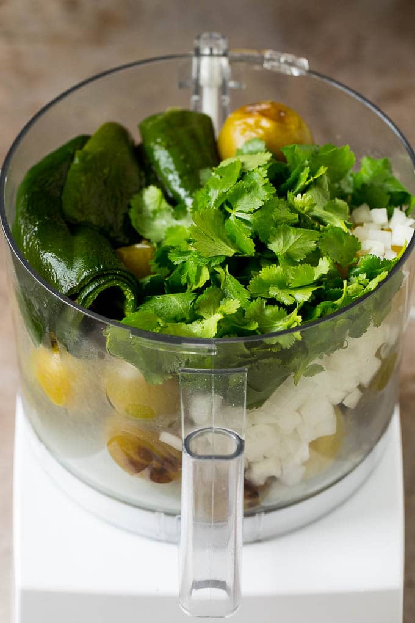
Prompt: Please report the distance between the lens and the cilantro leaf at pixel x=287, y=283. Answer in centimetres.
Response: Roughly 66.8 cm.

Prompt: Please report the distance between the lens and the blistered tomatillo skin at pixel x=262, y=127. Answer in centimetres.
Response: Roughly 77.4 cm.

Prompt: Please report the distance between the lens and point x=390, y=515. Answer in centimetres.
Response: Roughly 74.1 cm.

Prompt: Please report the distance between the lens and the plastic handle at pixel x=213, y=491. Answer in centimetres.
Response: Roughly 64.4 cm.

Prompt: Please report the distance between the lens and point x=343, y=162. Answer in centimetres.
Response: Roughly 73.3 cm.

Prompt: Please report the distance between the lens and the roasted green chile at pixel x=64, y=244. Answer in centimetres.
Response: Roughly 71.3 cm.

